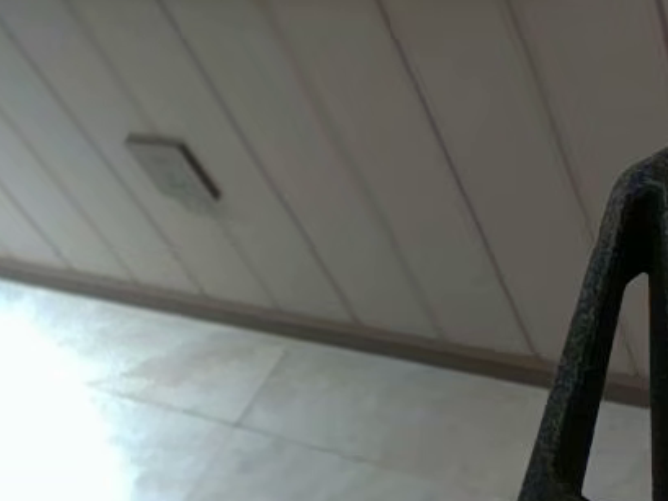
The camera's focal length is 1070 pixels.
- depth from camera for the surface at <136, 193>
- Around 125.0 cm.
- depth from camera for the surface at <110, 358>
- Around 152.1 cm.
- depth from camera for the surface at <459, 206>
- Around 94.8 cm.
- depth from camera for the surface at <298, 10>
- Around 85.8 cm.
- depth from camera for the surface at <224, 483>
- Around 130.7 cm.
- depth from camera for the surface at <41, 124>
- Around 122.9 cm.
